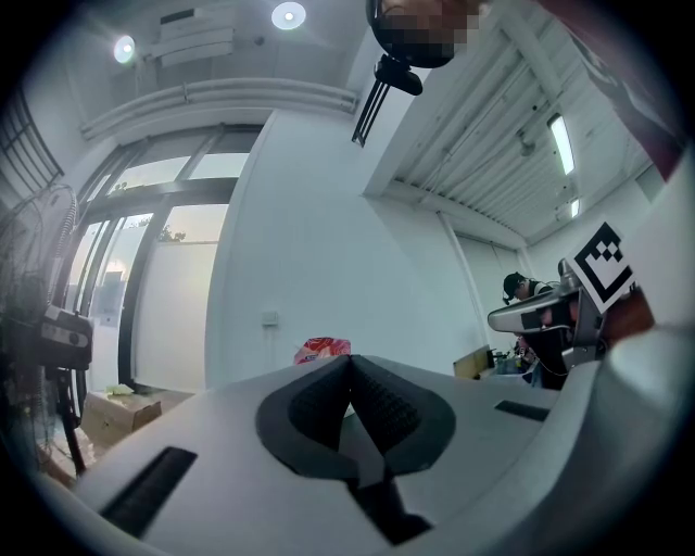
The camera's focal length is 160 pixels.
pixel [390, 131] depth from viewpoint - 107 centimeters
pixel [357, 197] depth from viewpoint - 157 centimeters
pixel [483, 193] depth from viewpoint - 199 centimeters
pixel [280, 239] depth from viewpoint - 114 centimeters
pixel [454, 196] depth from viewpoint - 205 centimeters
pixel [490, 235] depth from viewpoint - 257 centimeters
